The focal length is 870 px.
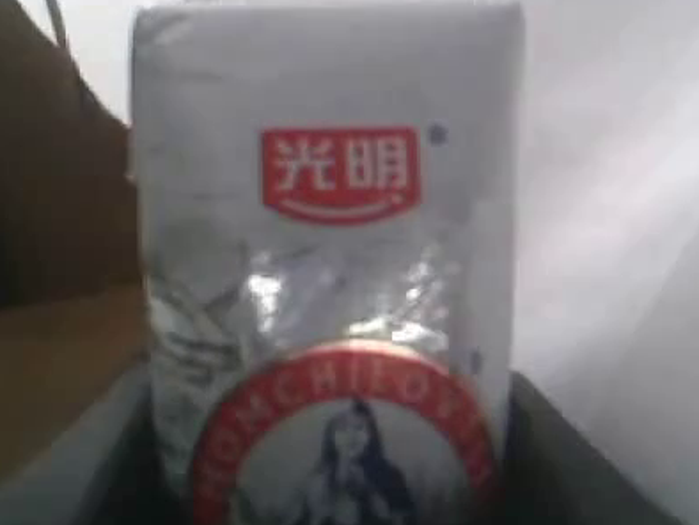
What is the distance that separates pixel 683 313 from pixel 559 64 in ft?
0.541

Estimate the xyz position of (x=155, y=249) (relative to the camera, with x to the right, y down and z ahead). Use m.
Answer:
(-0.020, -0.001, 0.088)

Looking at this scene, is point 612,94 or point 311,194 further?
point 612,94

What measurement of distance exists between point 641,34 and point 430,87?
43.6 centimetres

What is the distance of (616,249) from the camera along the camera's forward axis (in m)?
0.514

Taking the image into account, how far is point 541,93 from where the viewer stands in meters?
0.549

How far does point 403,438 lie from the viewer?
86 millimetres

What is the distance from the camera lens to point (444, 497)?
8.6 centimetres

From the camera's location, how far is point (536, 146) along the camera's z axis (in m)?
0.561

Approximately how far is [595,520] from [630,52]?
0.453m

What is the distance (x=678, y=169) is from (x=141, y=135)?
0.431m

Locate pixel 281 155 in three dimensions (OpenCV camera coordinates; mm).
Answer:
(-7, -11, 86)

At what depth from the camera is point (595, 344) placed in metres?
0.538

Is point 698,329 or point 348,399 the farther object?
point 698,329

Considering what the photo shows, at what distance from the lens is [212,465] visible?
8.7 cm

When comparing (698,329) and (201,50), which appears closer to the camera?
(201,50)

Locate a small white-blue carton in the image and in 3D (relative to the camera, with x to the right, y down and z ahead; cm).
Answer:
(327, 252), at (-0.2, -0.1, 8.6)

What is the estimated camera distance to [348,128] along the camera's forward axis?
0.085 meters
